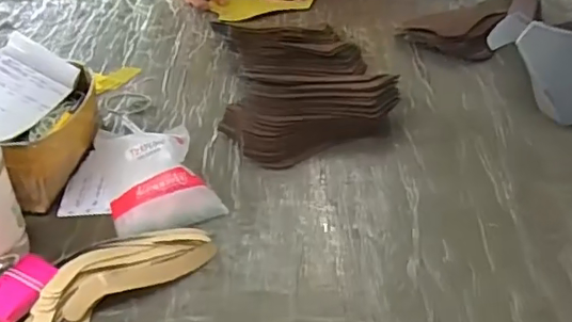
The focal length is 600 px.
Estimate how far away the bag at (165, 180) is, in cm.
68.5
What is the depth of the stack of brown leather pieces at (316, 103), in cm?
85.3
